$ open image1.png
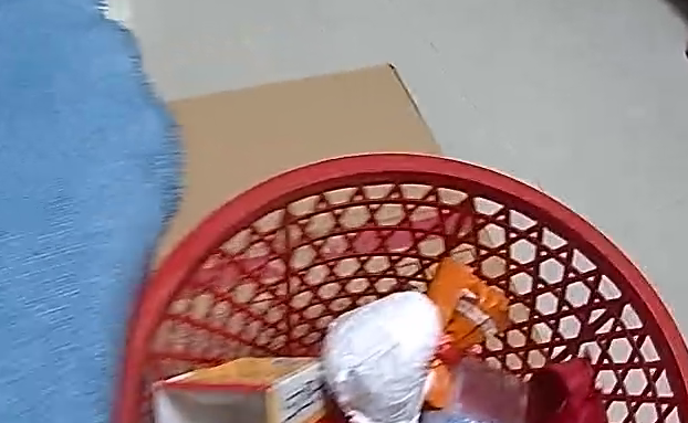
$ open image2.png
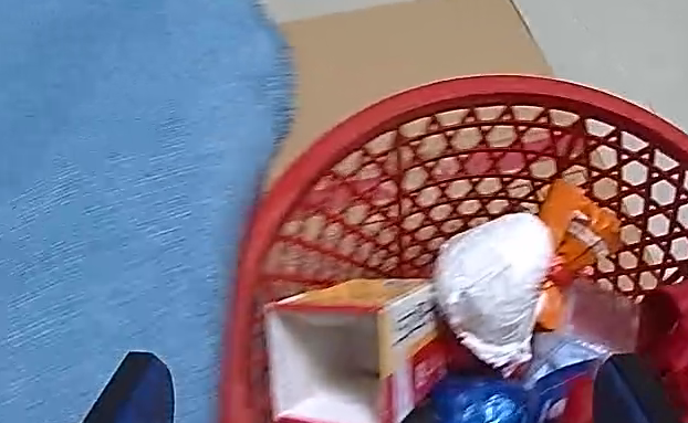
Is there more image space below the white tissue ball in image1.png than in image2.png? No
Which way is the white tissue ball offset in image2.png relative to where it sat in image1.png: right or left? Right
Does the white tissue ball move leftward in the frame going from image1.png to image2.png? No
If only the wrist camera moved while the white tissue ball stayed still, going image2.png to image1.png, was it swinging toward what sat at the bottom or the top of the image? The top
